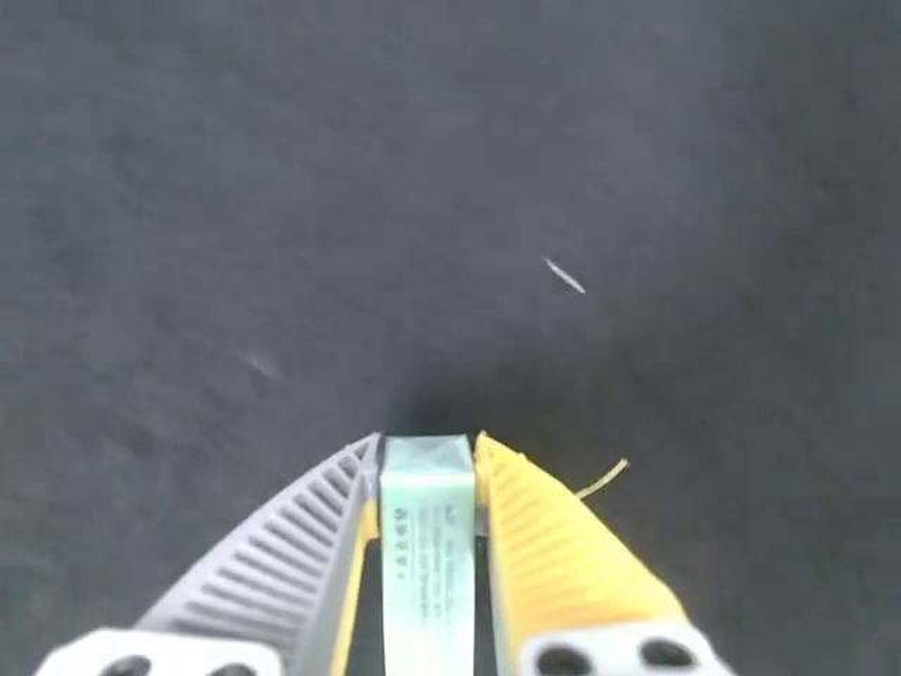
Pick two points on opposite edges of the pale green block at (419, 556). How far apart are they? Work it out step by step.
Real size ~ 1.8 cm
Endpoints: (382, 557), (475, 555)
Apparent size = sqrt((475 - 382)**2 + (557 - 555)**2) = 93 px
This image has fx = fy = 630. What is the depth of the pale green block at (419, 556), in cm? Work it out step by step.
Depth = focal length * real size / apparent size = 630 * 1.8 / 93 = 12.2 cm
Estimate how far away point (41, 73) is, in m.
0.135
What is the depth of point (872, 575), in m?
0.191
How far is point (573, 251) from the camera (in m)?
0.158
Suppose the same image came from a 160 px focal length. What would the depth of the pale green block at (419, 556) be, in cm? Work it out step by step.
Depth = focal length * real size / apparent size = 160 * 1.8 / 93 = 3.1 cm
